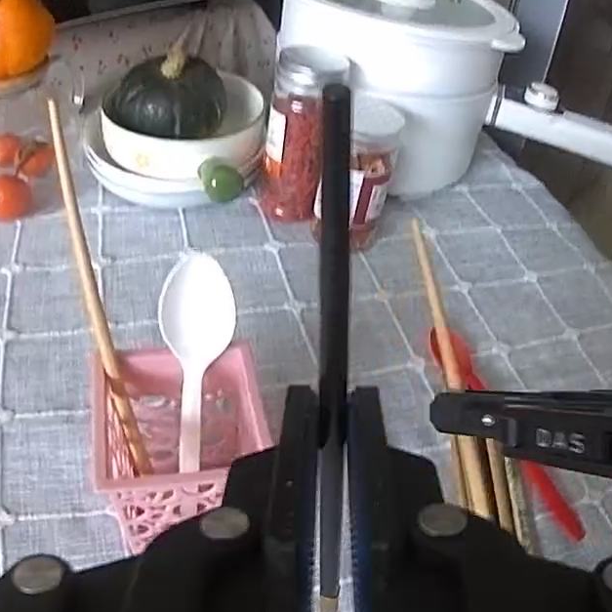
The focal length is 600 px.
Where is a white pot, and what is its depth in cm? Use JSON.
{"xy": [424, 43], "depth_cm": 46.3}
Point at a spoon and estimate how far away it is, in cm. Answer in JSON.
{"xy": [196, 311], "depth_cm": 26.7}
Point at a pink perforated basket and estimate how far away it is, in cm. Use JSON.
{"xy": [228, 390], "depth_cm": 29.2}
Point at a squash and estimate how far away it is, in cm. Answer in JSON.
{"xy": [174, 96], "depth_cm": 47.8}
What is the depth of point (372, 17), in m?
0.457
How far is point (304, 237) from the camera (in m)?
0.513
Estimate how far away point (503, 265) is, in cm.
52.2
